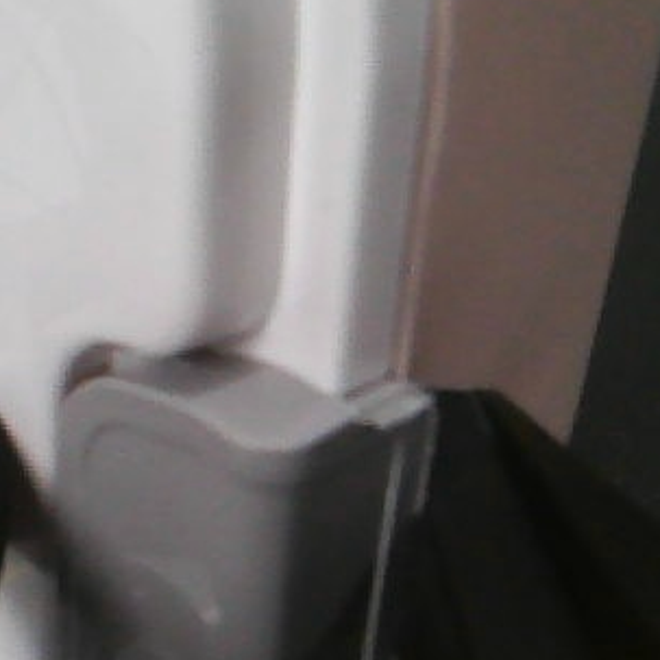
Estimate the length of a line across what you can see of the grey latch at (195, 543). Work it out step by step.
Real size ≈ 3.1 cm
Opposite edges: (66, 543), (397, 543)
Size in pixels = 397 - 66 = 331 px
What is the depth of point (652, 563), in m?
0.079
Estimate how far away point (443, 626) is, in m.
0.081
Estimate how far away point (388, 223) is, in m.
0.085
